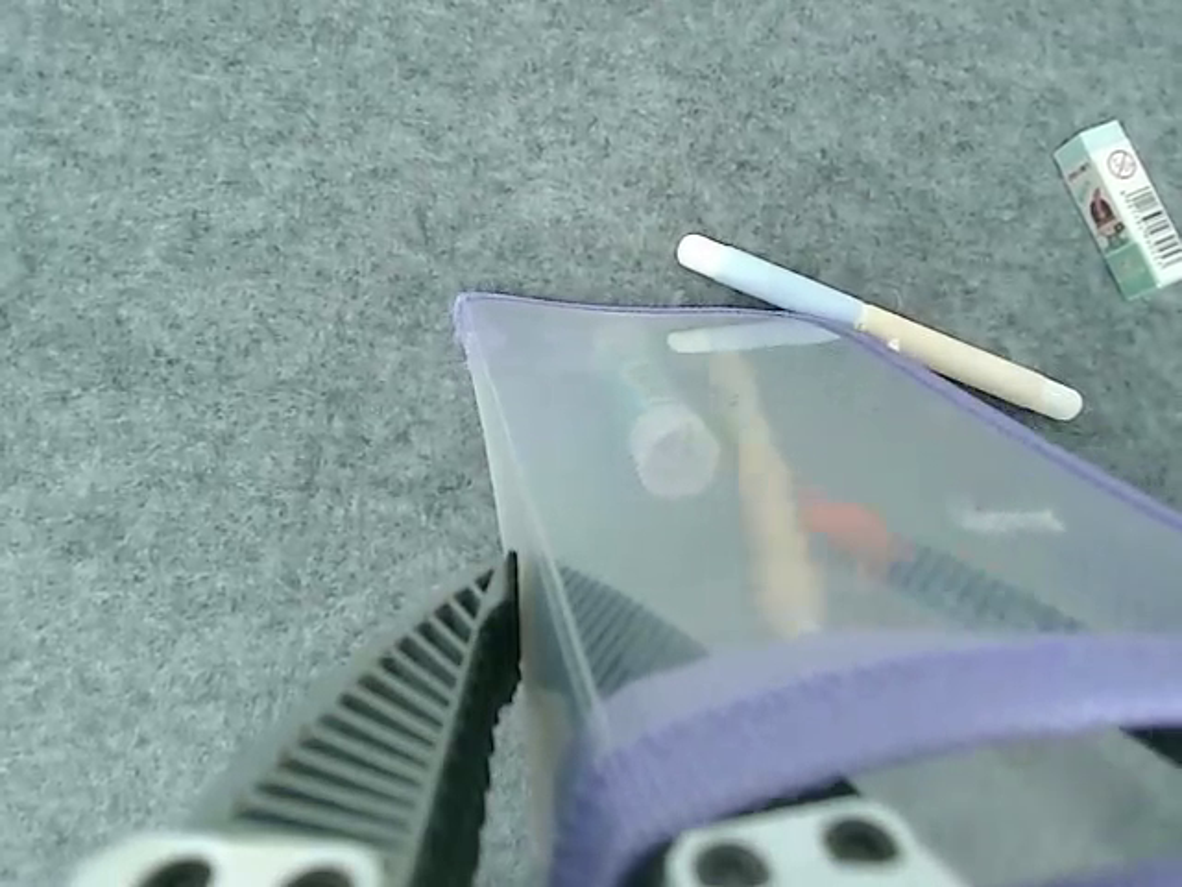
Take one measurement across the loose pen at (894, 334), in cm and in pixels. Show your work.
True span: about 14.2 cm
Edges: (680, 246), (1081, 411)
Apparent span = sqrt((1081 - 680)^2 + (411 - 246)^2) = 434 px
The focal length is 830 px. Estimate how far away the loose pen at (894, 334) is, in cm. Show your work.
Distance from the camera = focal length * true span / apparent span = 830 * 14.2 / 434 = 27.2 cm
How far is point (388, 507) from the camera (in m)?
0.259
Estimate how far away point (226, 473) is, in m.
0.256
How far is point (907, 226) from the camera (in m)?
0.288
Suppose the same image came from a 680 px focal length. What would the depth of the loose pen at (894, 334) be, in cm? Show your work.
Distance from the camera = focal length * true span / apparent span = 680 * 14.2 / 434 = 22.2 cm
